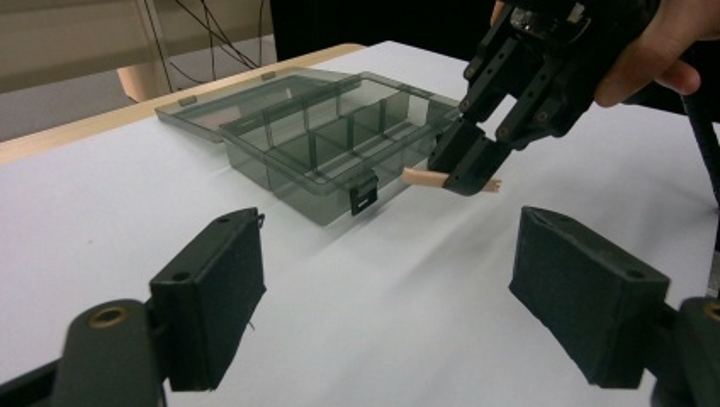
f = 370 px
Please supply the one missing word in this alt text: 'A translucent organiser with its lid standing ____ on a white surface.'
Open
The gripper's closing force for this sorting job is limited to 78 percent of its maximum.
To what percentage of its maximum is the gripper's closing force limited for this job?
The gripper's closing force is limited to 78 percent of its maximum.
What is the direct line distance between point 719,224 and point 179,26? Give it in cm. Answer in a sentence.
The straight-line distance between point 719,224 and point 179,26 is 172.3 cm.
What depth does the camera see point 340,299 at? Give it in cm. Answer in a sentence.
Relative to the camera, point 340,299 sits at a depth of 23.0 cm.
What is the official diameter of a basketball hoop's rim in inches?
18 inches
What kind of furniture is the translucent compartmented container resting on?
Table
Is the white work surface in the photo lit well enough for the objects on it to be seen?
Yes, the surface is lit well enough for the objects on it to be seen clearly.
Give me the range from the camera to point 179,26. Give it in cm. Answer in a sentence.
Seen from the camera, point 179,26 lies at a depth of 147.6 cm.
